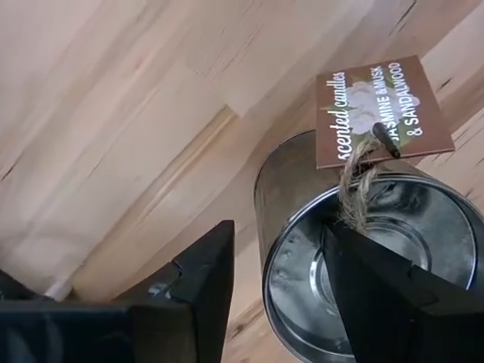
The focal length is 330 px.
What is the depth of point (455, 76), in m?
0.16
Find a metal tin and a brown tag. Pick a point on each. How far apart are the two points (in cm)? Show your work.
Metal tin: at (426, 222), depth ≈ 10.5 cm
Brown tag: at (356, 109), depth ≈ 9.9 cm
Difference in the image plane ≈ 4.3 cm
Depth difference = 10.5 − 9.9 = 0.6 cm
Straight-line distance = √(difference in the image plane² + depth difference²) = √(4.3² + 0.6²) = 4.3 cm
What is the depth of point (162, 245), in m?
0.19
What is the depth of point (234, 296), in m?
0.21
